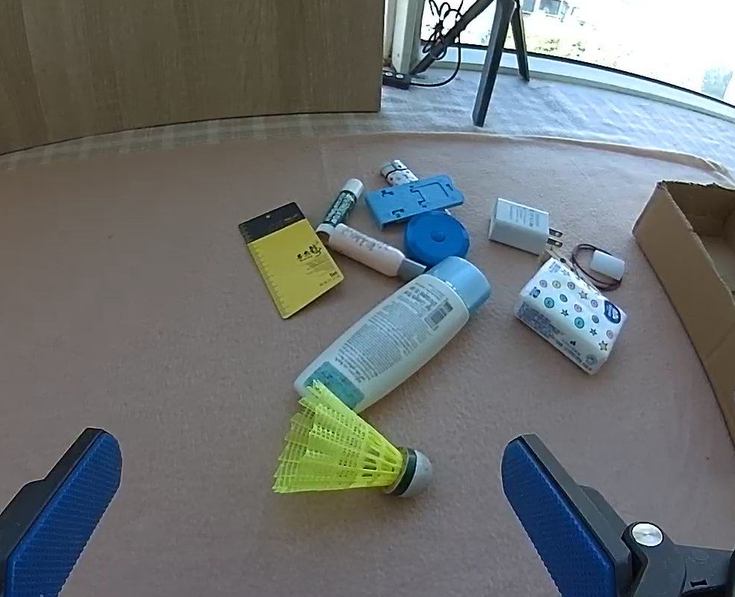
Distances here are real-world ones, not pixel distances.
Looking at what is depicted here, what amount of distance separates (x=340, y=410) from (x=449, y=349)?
0.360 feet

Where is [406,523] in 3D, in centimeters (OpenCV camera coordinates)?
(2.4, 12.2, 23.1)

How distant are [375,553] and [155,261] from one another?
258 mm

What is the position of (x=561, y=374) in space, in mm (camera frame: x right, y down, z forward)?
(136, 52, 299)

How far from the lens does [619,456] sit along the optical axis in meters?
0.26

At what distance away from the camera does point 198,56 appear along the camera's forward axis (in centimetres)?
40.2

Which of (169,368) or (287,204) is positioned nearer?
(169,368)

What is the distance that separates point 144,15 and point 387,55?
1.049ft

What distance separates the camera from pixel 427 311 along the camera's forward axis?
0.28 metres

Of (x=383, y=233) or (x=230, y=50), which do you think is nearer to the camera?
(x=383, y=233)

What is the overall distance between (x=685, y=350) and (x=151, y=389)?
41.2cm

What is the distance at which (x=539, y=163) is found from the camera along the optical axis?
45.6cm

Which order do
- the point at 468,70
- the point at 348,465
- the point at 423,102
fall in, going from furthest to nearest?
the point at 468,70, the point at 423,102, the point at 348,465

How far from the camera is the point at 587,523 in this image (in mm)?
73

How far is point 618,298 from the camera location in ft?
1.15

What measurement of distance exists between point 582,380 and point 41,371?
0.38m

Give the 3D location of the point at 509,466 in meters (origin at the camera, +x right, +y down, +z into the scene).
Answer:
(0.037, 0.042, 0.107)

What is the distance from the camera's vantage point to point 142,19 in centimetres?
35.9

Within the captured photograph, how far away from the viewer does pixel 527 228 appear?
0.35 meters

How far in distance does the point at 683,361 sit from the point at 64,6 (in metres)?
0.66

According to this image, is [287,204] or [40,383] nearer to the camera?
[40,383]

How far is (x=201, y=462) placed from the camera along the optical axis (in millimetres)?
238

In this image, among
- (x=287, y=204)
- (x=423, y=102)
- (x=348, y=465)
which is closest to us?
(x=348, y=465)
